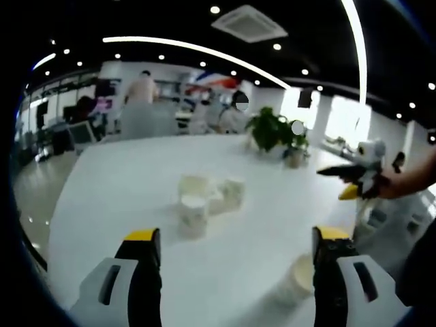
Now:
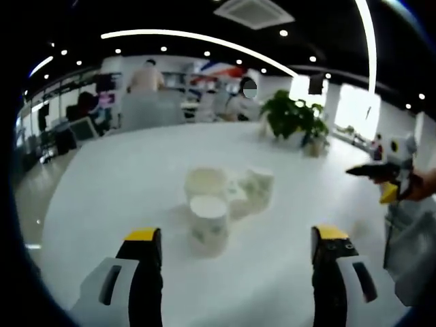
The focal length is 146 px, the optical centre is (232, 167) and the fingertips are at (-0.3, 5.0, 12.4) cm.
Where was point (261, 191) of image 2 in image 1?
[234, 193]
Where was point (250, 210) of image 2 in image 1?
[226, 209]
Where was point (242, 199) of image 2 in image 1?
[219, 200]
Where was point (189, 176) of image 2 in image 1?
[181, 179]
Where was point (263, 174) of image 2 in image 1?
[237, 181]
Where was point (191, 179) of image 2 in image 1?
[183, 181]
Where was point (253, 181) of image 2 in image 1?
[229, 186]
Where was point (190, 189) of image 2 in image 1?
[183, 189]
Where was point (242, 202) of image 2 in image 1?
[218, 202]
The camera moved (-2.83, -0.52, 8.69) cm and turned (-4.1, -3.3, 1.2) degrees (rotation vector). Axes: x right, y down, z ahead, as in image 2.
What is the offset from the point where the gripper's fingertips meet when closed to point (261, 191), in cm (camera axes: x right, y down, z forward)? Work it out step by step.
Same point in image 1: (234, 193)
Lens distortion: small
Corrected for the turn = (234, 193) rotated by (4.1, 3.3, -1.2) degrees = (243, 182)
Parallax in x = 243 - 261 = -18 px
Pixels from centre = 243 - 232 = 11 px
Depth = (focal length * move right - pixels from centre * move ahead) / parallax = (146 * (-2.83) - 11 * 8.69) / (-18) = (-413.18 - 95.59) / (-18) = -508.77 / (-18) = 28.3 cm
Right of the camera = (x - centre x) * depth / focal length = (261 - 232) * 28.3 / 146 = 5.6 cm
Down from the camera = (y - centre y) * depth / focal length = (191 - 167) * 28.3 / 146 = 4.7 cm
Offset = (right, down, depth) - fingertips = (5.6, 4.7, 28.3) - (-0.3, 5.0, 12.4) = (5.9, -0.3, 15.9) cm
Would closing now pinch that exact spot? no
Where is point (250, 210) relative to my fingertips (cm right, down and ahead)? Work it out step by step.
Same point in image 1: (226, 209)
Lens distortion: too large to triangulate
Depth ≈ 29.3 cm
Right of the camera ≈ 3.7 cm
Down from the camera ≈ 9.0 cm
Offset = (right, down, depth) - fingertips = (3.7, 9.0, 29.3) - (-0.3, 5.0, 12.4) = (4.0, 4.0, 16.9) cm
Would closing now pinch that exact spot? no
